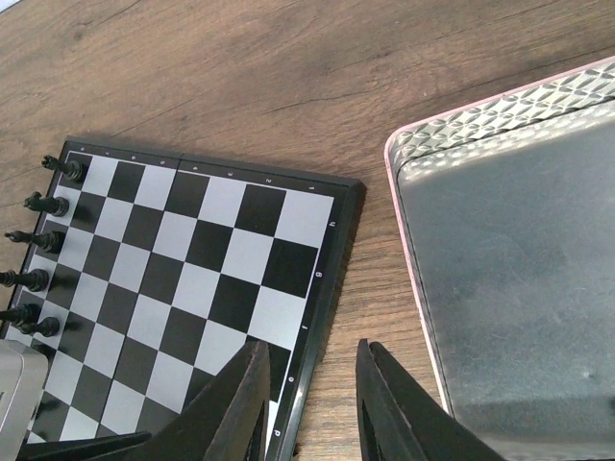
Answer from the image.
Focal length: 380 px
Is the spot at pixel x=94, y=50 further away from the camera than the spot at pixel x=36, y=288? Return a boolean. true
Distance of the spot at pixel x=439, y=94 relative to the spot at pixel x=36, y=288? ~34.3 cm
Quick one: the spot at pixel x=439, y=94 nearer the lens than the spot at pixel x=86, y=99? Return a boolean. true
